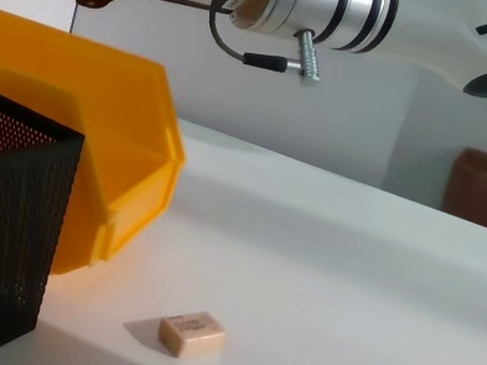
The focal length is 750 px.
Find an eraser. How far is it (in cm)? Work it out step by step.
Pixel: (196, 334)
Endpoints: (162, 340), (223, 330)
Apparent size = √((223 - 162)² + (340 - 330)²) = 62 px
Real size ≈ 3.4 cm
Distance = focal length × real size / apparent size = 750 × 3.4 / 62 = 41.1 cm
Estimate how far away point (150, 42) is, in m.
0.896
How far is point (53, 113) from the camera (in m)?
0.399
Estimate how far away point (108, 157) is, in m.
0.522
